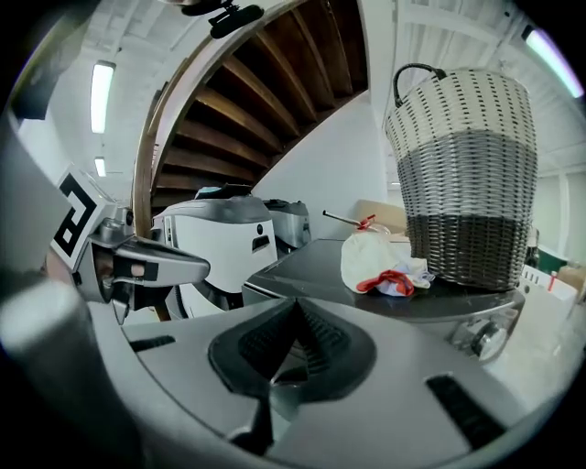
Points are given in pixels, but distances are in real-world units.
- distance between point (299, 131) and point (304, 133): 0.07 m.
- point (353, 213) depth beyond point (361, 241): 1.13 m.
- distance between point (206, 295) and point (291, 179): 1.54 m.
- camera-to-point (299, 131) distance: 1.50 m.
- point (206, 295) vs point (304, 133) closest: Point (206, 295).
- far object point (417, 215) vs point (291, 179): Point (291, 179).
